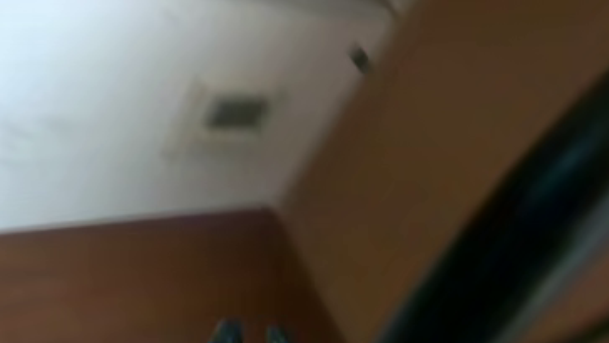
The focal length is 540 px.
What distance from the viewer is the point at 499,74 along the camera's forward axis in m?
0.60

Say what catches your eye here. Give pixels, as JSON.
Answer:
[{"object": "thick black arm wire", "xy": [562, 196]}]

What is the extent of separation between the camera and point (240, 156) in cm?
75.0

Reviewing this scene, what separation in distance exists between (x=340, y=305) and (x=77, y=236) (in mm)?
380

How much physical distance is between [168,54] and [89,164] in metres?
0.17

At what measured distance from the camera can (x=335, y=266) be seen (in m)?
0.81

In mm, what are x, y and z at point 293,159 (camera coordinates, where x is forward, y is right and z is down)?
(819, -18, -18)

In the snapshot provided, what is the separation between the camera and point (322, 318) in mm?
800

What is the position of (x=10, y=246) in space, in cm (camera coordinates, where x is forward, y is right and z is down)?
(63.3, -35.8, 9.2)

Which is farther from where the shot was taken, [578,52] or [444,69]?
[444,69]

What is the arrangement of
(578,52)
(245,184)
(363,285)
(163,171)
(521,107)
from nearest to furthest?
(578,52), (521,107), (163,171), (363,285), (245,184)

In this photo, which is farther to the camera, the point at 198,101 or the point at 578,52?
the point at 198,101

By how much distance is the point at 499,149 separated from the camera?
1.993ft

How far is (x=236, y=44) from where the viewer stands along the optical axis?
1.905 ft

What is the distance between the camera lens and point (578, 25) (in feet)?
1.78

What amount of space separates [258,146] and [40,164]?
0.29 metres

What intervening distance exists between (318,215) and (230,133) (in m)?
0.21

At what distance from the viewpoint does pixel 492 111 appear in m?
0.61
